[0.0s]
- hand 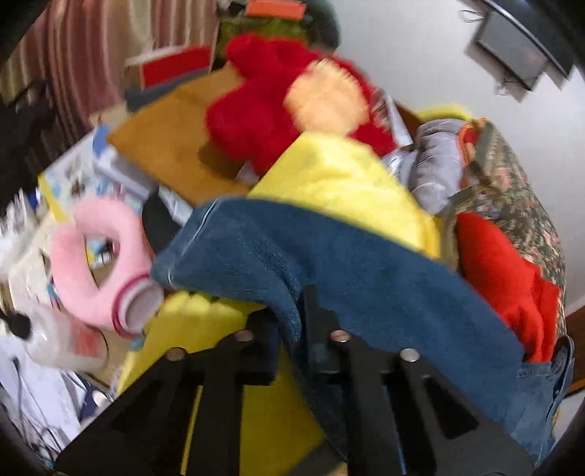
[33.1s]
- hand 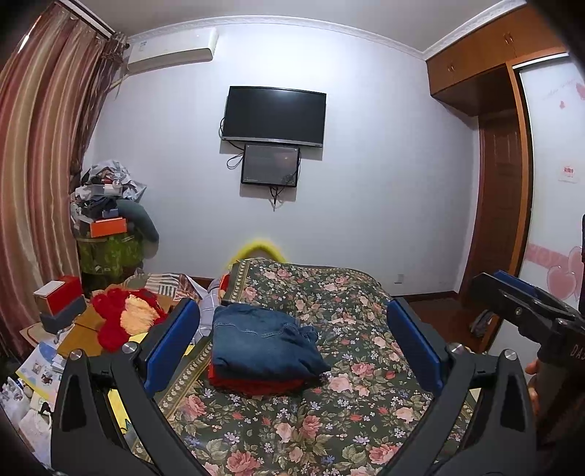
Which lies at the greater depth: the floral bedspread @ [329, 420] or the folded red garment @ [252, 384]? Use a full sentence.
Between the floral bedspread @ [329, 420] and the folded red garment @ [252, 384], the object deeper in the scene is the folded red garment.
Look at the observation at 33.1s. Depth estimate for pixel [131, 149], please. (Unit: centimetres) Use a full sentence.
Looking through the camera, pixel [131, 149] is about 139.4 cm away.
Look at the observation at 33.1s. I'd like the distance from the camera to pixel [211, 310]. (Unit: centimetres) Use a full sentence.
Measured from the camera, pixel [211, 310] is 68.4 cm away.
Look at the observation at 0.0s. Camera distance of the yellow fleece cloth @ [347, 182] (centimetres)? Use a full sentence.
The image puts the yellow fleece cloth @ [347, 182] at a depth of 18.1 cm.
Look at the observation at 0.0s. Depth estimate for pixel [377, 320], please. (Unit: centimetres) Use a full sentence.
The depth at pixel [377, 320] is 11.6 cm.
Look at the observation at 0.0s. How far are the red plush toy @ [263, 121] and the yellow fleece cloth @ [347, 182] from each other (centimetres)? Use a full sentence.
The straight-line distance between the red plush toy @ [263, 121] and the yellow fleece cloth @ [347, 182] is 10.1 cm.
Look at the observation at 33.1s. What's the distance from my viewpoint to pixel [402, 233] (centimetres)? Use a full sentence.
As far as I can tell, pixel [402, 233] is 178.4 cm from the camera.
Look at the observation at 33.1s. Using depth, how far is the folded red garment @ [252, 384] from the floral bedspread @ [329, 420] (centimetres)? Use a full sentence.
The Euclidean distance from the folded red garment @ [252, 384] to the floral bedspread @ [329, 420] measures 19.1 cm.
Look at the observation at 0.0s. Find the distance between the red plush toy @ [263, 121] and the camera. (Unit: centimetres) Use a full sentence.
The image puts the red plush toy @ [263, 121] at a depth of 19.6 cm.
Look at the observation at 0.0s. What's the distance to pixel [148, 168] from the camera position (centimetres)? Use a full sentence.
In camera coordinates, pixel [148, 168] has a depth of 24.1 cm.
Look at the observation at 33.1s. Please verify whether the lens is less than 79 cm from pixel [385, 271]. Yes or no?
no
